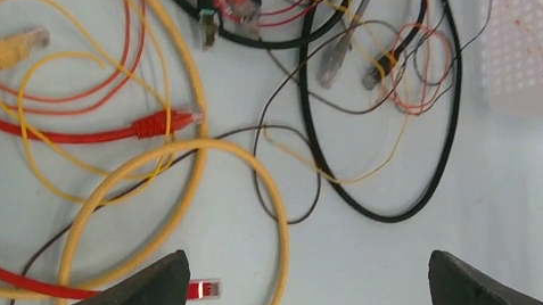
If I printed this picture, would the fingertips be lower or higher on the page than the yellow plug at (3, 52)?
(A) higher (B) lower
(B) lower
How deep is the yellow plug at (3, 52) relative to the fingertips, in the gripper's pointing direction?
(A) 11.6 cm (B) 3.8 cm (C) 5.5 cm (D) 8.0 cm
(A) 11.6 cm
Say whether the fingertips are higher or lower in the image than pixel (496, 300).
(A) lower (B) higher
(B) higher
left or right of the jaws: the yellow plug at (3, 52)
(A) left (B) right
(A) left
